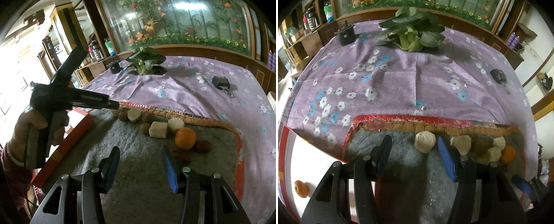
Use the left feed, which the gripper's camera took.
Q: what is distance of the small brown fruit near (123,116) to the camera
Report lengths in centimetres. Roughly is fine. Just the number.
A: 22
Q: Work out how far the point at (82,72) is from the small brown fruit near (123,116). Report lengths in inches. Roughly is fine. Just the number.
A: 88
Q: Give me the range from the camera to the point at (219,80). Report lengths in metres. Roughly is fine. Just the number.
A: 0.22
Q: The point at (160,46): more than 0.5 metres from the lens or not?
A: Yes.
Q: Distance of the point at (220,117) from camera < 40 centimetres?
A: Yes.
